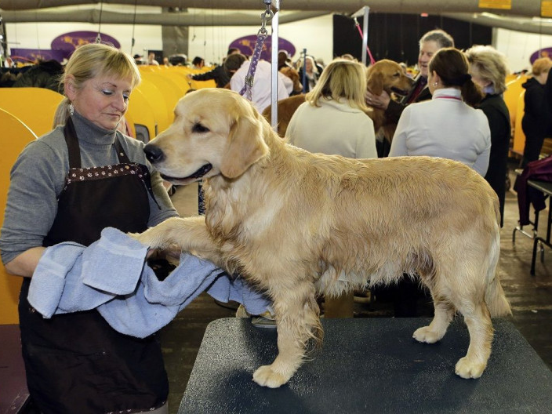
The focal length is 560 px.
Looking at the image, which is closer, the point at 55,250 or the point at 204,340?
the point at 55,250

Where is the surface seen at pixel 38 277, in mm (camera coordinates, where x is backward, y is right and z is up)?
(-1508, -646, -193)

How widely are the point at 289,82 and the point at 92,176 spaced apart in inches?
190

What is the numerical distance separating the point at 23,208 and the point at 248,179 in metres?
0.69

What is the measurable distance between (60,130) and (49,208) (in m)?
0.27

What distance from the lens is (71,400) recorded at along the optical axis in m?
1.86

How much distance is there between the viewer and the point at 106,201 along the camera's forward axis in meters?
1.83

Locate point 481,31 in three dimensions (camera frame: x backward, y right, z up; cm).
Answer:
(-2404, 889, 757)

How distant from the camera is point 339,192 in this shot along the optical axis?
1.67 metres

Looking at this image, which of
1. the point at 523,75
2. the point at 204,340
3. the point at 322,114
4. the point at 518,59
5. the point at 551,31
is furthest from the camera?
the point at 518,59

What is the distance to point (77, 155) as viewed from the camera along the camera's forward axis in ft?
5.87

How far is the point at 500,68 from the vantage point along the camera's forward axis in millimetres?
3659

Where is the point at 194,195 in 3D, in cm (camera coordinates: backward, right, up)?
(-772, -113, 16)

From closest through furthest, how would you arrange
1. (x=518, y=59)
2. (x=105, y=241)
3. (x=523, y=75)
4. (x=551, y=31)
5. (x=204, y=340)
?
(x=105, y=241) < (x=204, y=340) < (x=523, y=75) < (x=551, y=31) < (x=518, y=59)

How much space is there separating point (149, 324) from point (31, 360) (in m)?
0.46

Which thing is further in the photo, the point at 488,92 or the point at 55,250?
the point at 488,92

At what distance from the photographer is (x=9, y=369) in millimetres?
2624

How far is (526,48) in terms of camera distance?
76.5ft

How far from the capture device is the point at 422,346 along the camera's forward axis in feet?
6.47

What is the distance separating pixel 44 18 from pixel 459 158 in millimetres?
20300

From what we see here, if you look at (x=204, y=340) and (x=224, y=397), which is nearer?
(x=224, y=397)

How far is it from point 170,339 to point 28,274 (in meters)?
2.12

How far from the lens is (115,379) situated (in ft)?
6.22
